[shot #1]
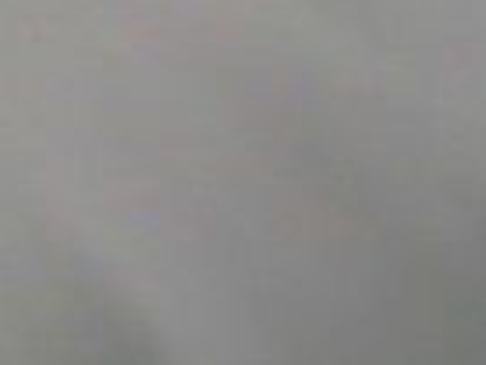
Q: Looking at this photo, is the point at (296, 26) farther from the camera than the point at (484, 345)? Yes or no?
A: yes
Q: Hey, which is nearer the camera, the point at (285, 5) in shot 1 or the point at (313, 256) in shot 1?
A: the point at (313, 256) in shot 1
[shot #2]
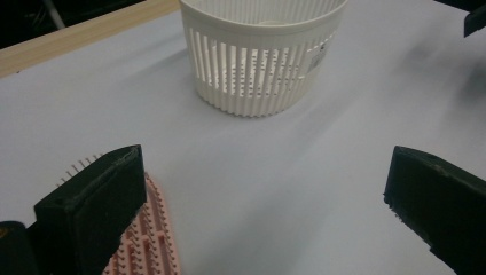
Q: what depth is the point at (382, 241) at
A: approximately 19.0cm
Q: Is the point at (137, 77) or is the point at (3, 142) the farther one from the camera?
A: the point at (137, 77)
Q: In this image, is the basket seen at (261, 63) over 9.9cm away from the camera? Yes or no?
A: yes
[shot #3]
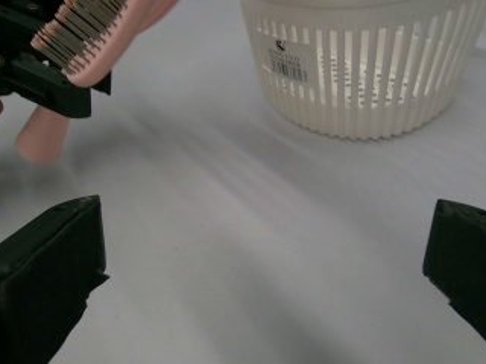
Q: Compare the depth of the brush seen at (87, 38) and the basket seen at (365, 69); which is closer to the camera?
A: the brush
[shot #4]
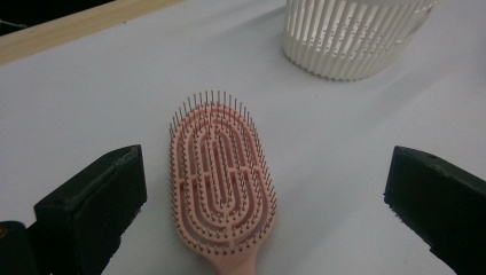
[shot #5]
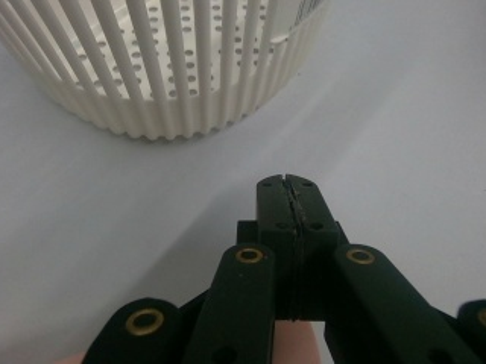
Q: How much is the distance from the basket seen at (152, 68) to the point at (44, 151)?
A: approximately 7.2cm
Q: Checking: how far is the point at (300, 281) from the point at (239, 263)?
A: approximately 2.0cm
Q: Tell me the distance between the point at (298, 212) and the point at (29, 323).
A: approximately 9.9cm
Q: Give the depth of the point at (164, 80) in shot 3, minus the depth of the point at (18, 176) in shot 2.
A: 14.2cm
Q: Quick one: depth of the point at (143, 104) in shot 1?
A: approximately 18.9cm
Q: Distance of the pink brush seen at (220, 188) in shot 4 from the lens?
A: approximately 18.0cm
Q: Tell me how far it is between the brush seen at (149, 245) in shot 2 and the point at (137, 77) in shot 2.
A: approximately 18.8cm
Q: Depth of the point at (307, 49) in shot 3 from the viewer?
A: approximately 18.9cm
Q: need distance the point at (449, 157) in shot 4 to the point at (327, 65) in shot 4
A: approximately 13.3cm
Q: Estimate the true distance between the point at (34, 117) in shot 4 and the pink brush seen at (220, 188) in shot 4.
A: approximately 18.9cm
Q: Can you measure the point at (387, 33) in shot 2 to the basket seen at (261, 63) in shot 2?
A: approximately 29.8cm
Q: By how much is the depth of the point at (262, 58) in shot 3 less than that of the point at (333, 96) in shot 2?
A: 5.3cm
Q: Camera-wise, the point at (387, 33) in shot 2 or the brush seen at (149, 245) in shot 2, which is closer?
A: the brush seen at (149, 245) in shot 2
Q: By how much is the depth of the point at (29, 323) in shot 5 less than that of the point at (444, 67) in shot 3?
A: 7.9cm
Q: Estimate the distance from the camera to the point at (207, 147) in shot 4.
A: approximately 19.7cm
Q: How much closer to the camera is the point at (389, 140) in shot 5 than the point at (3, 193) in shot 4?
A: 2.8cm
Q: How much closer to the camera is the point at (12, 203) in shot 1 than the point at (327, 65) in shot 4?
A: 6.6cm
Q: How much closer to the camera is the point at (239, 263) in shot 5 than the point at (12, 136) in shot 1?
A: 11.9cm
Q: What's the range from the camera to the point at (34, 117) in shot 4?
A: approximately 22.5cm
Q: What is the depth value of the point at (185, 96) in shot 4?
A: approximately 24.2cm
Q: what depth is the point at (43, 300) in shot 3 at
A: approximately 6.2cm
